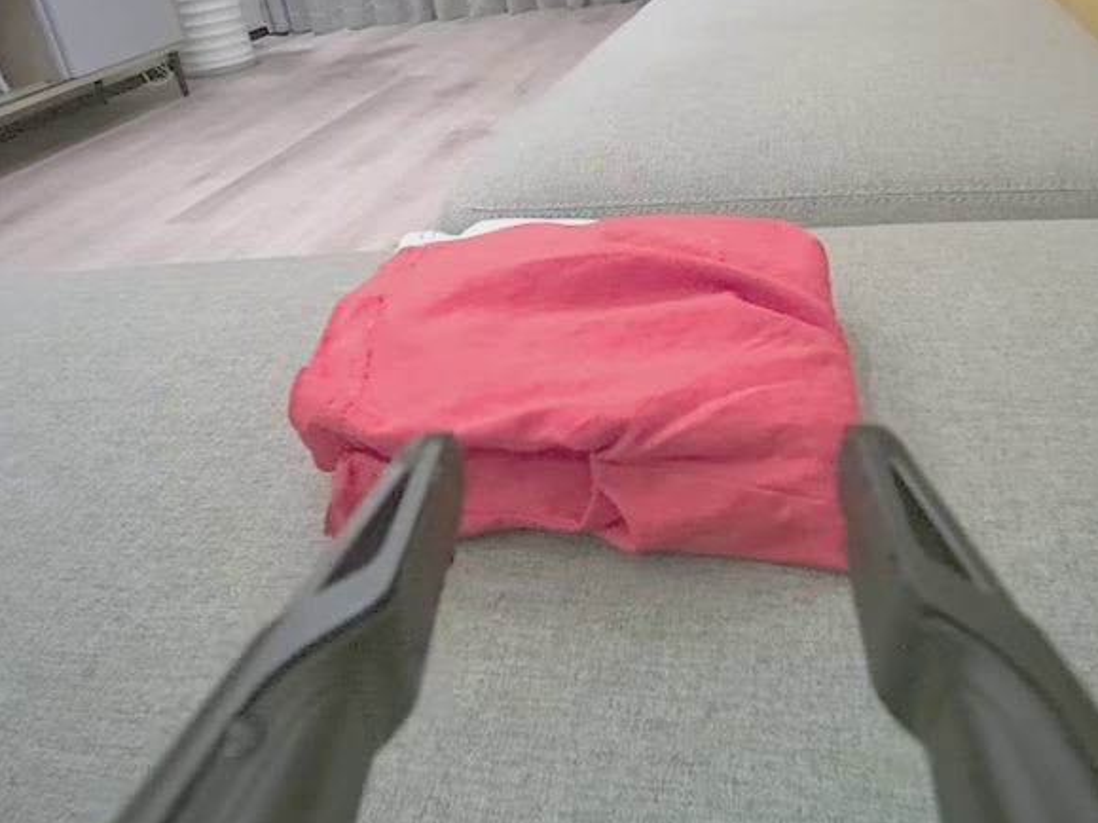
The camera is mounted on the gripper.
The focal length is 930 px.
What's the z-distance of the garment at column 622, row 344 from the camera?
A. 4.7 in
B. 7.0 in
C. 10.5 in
C
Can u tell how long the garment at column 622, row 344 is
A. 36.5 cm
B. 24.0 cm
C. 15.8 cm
C
